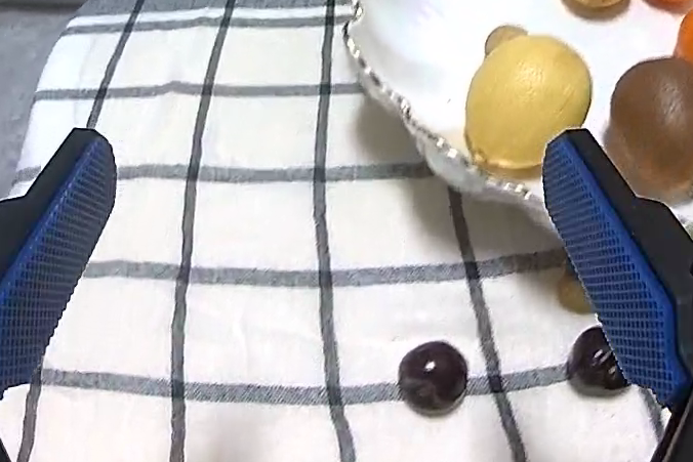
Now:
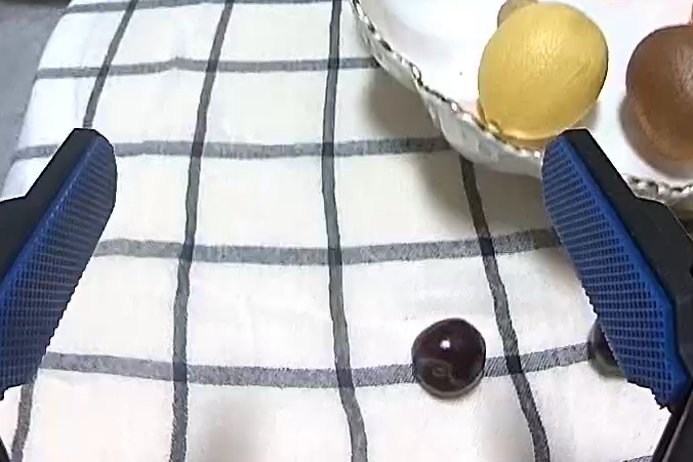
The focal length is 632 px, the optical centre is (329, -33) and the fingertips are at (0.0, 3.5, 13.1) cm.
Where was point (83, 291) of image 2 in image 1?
[82, 303]
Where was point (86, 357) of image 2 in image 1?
[88, 374]
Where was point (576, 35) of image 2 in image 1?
[561, 68]
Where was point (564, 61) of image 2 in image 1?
[548, 94]
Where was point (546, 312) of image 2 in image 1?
[527, 335]
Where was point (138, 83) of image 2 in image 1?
[135, 106]
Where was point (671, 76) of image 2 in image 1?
[653, 107]
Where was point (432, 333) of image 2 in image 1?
[417, 355]
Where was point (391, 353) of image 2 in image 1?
[378, 372]
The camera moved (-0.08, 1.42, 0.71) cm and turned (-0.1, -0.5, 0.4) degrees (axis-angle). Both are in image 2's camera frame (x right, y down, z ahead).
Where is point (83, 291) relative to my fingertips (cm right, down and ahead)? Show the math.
Same point in image 1: (82, 303)
Lens distortion: too large to triangulate
Estimated depth ≈ 22.1 cm
Right of the camera ≈ -10.1 cm
Down from the camera ≈ 13.3 cm
From the fingertips = (right, down, depth) - fingertips = (-10.1, 13.3, 22.1) - (0.0, 3.5, 13.1) = (-10.1, 9.8, 9.0) cm
Between the fingers? no
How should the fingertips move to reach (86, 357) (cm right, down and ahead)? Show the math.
Same point in image 1: (88, 374)
Lens distortion: too large to triangulate
Estimated depth ≈ 19.8 cm
Right of the camera ≈ -9.4 cm
Down from the camera ≈ 15.1 cm
From the fingertips = (right, down, depth) - fingertips = (-9.4, 15.1, 19.8) - (0.0, 3.5, 13.1) = (-9.4, 11.6, 6.7) cm
Between the fingers? no
